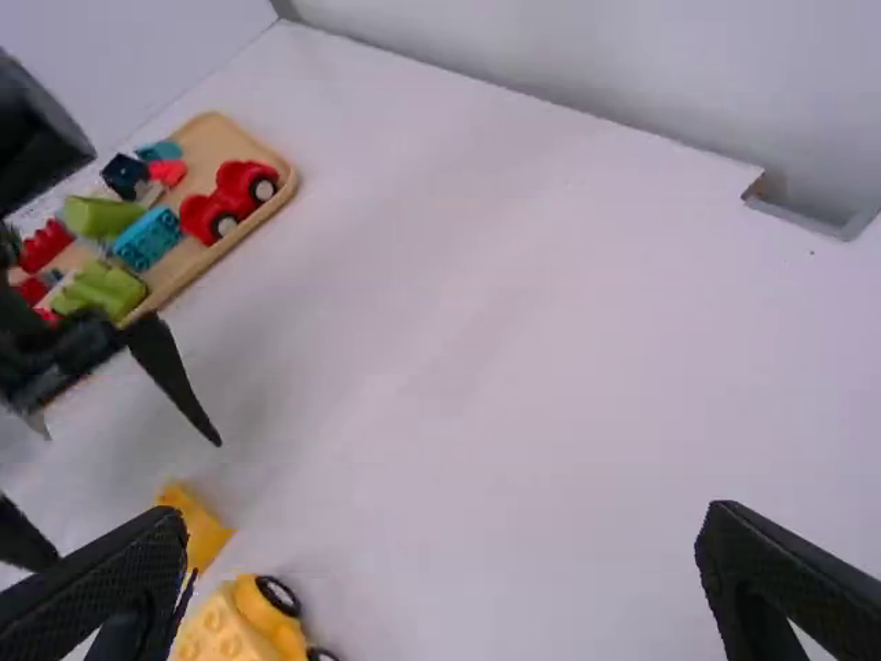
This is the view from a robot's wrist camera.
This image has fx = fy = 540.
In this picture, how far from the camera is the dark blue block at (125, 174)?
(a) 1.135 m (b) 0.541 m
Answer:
b
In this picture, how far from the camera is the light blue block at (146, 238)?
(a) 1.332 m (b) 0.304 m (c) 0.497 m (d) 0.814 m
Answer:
c
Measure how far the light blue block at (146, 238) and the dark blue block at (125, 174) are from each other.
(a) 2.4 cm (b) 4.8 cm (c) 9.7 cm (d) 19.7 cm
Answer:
c
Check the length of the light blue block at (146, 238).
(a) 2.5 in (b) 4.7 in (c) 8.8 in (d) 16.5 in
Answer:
a
